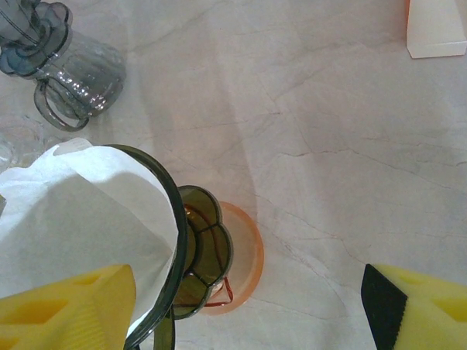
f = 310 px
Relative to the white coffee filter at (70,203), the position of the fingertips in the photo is lower.
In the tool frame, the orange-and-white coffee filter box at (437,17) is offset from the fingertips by 173 mm right, 72 mm up and 237 mm forward.
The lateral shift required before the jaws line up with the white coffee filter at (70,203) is 101 mm left.
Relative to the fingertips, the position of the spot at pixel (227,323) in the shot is lower.
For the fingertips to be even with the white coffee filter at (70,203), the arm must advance 76 mm.
